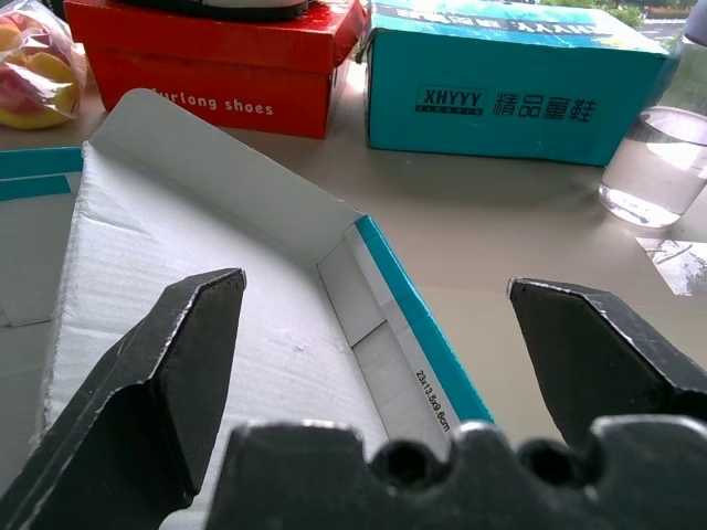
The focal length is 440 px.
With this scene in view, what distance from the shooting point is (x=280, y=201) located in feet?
0.703

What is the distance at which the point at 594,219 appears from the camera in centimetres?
33.0

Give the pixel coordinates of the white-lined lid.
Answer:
[276,298]

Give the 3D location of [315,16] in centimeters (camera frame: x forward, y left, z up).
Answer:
(35.9, 2.8, 20.6)

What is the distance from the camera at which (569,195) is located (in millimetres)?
351

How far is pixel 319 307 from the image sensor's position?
21.1cm

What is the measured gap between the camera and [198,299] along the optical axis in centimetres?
7.4

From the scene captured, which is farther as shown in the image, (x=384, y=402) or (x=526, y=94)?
(x=526, y=94)

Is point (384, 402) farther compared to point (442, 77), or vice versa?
point (442, 77)

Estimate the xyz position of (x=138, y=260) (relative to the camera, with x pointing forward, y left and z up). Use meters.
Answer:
(0.133, 0.064, 0.001)

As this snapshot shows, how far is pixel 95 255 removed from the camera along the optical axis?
118mm

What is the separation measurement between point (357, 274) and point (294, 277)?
0.101ft

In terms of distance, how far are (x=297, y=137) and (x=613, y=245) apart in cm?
27.1

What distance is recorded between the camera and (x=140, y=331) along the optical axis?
66 millimetres

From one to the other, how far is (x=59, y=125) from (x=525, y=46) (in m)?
0.380

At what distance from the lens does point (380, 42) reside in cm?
32.9

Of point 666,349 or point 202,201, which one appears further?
point 202,201
